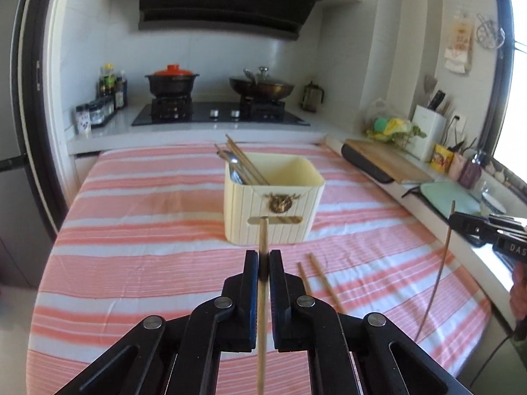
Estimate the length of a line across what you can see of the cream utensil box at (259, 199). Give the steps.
Real size ≈ 15.6 cm
Edge pixels: (224, 198), (319, 201)
Size in pixels = √((319 − 224)² + (201 − 198)²) = 95 px
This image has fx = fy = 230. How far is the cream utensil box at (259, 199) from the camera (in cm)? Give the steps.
Distance = focal length × real size / size in pixels = 230 × 15.6 / 95 = 37.8 cm
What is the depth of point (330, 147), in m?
0.894
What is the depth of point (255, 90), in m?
0.915
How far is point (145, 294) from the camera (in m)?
0.281
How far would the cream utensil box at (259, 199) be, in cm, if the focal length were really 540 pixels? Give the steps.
Distance = focal length × real size / size in pixels = 540 × 15.6 / 95 = 88.7 cm
